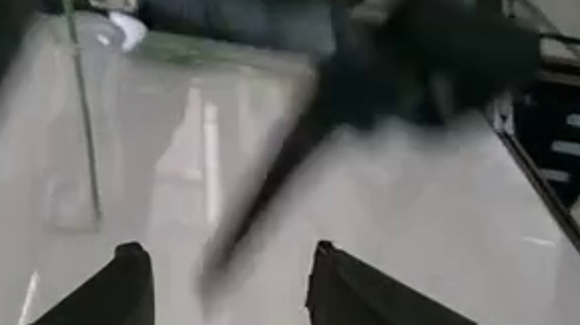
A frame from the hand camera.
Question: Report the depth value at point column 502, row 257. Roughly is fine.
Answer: 56 cm

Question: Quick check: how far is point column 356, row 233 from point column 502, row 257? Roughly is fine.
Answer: 12 cm

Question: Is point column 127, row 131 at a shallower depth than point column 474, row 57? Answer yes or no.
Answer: no

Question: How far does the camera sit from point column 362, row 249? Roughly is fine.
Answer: 52 cm

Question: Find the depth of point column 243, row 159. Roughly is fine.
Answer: 57 cm

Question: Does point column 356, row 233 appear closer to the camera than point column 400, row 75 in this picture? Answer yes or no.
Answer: no

